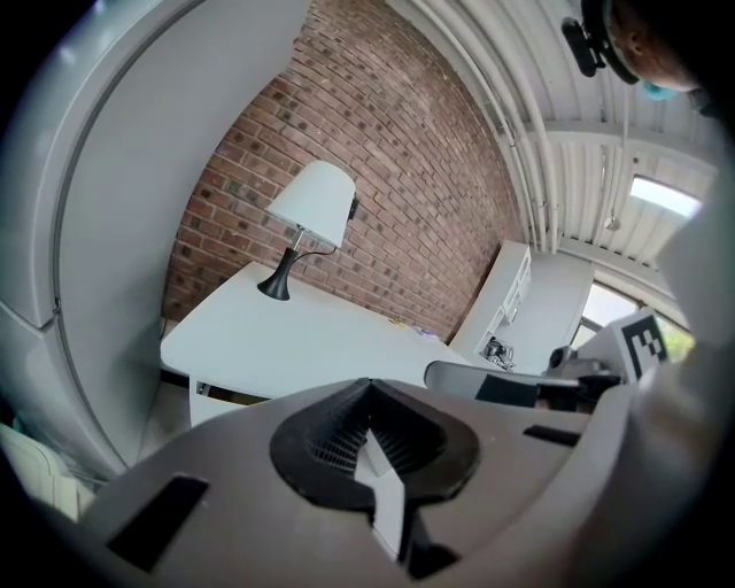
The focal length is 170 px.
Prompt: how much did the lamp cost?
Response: i can't tell the price of the lamp from a photo.

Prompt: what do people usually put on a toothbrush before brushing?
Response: toothpaste

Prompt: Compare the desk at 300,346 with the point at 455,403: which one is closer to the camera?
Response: the point at 455,403

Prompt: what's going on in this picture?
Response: it's a fisheye view over a gripper in a room with a white desk, a lamp and a brick wall.

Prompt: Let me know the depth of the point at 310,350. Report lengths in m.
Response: 0.319 m

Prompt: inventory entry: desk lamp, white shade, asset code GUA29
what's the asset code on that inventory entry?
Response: GUA29

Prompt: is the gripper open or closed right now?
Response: it looks closed, or nearly so

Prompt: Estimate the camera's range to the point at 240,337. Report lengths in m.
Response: 0.239 m

